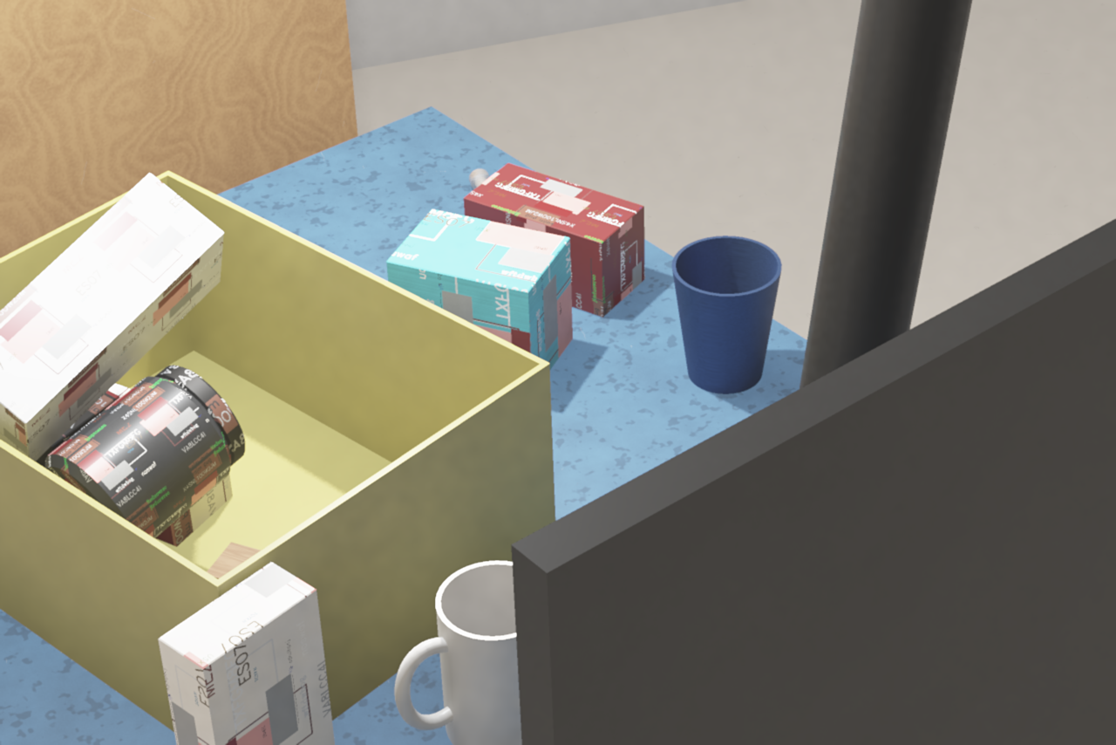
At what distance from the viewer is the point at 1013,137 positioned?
3999mm

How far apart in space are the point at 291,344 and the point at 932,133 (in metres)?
0.68

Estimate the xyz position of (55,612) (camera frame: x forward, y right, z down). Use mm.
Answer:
(1592, -344, 164)

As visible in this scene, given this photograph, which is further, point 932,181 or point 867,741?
point 932,181

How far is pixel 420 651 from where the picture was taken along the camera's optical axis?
1.47m

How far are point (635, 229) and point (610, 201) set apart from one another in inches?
1.24

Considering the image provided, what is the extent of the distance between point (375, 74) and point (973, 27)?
1.11 metres

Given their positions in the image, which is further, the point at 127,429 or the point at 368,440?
the point at 368,440

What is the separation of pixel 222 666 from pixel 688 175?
263.8 centimetres

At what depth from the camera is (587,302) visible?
192.8 centimetres

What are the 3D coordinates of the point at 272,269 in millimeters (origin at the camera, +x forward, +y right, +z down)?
(1763, -216, -78)

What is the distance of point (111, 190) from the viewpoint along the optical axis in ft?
7.28

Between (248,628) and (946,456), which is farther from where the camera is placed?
(248,628)

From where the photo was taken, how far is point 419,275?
1.82m

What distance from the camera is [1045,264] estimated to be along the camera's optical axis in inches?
37.41

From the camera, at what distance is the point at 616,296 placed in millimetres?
1936

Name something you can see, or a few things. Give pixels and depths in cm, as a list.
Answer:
- mug (471,659): 146.9 cm
- box (101,311): 158.6 cm

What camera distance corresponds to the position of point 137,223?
161.9cm
